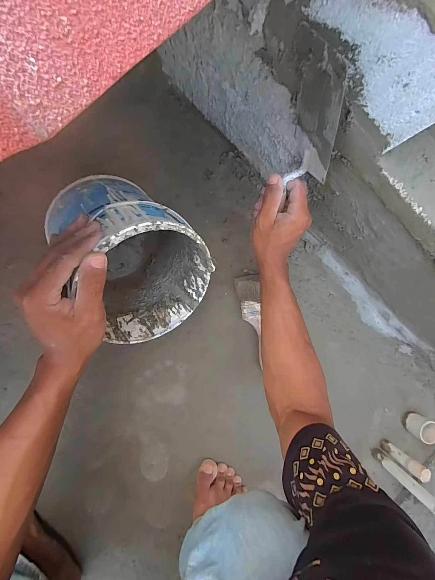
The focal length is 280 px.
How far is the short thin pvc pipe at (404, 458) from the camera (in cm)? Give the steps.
Edge pixels: (379, 443), (430, 479)
Physical size ≈ 12.9 cm
Size in pixels = sqrt((430 - 379)^2 + (479 - 443)^2) = 62 px
Depth = focal length * physical size / size in pixels = 280 * 12.9 / 62 = 58.3 cm
